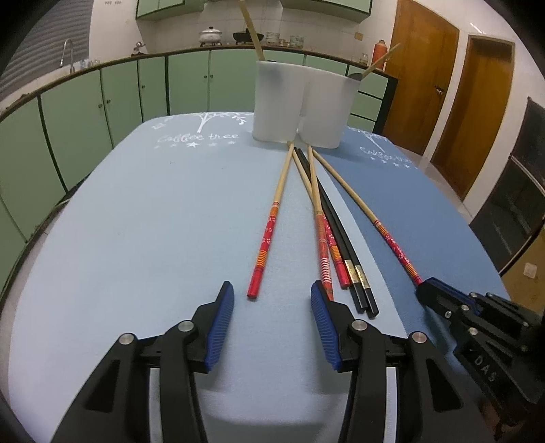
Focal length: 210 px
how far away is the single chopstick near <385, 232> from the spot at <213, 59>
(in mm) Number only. 2012
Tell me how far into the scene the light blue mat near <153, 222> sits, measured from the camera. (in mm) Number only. 160
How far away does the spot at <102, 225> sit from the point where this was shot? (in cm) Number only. 14.8
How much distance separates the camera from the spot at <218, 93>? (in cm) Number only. 158.4
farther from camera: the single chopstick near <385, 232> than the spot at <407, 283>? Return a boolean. True
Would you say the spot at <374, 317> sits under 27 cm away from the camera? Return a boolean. True
